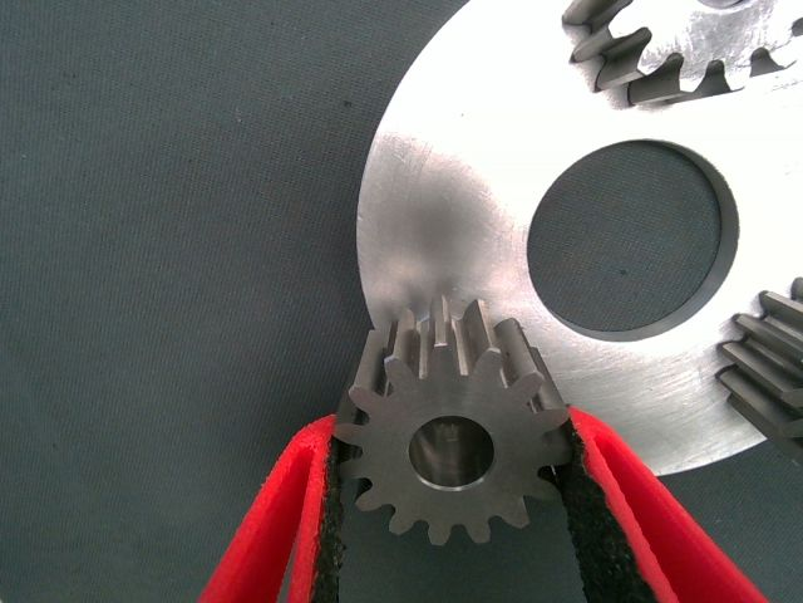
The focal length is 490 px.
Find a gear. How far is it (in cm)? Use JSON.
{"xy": [458, 434], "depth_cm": 9.5}
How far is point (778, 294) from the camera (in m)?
0.119
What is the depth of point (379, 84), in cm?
12.3
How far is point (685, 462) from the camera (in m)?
0.140
